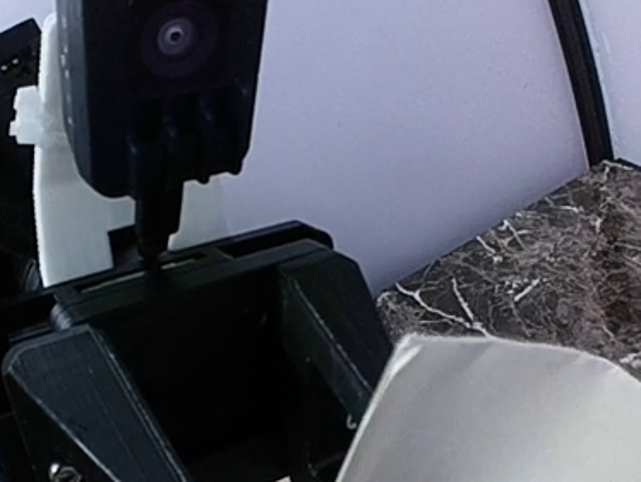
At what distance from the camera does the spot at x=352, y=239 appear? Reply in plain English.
The camera sees the spot at x=352, y=239 at a depth of 70.8 centimetres.
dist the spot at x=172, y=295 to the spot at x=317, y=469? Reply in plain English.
The Euclidean distance from the spot at x=172, y=295 to the spot at x=317, y=469 measures 5.9 centimetres.
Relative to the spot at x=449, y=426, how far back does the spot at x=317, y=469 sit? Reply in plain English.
The depth gap between the spot at x=449, y=426 and the farther spot at x=317, y=469 is 6.3 centimetres.
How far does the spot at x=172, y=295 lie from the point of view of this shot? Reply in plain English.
The spot at x=172, y=295 is at a depth of 12.7 centimetres.
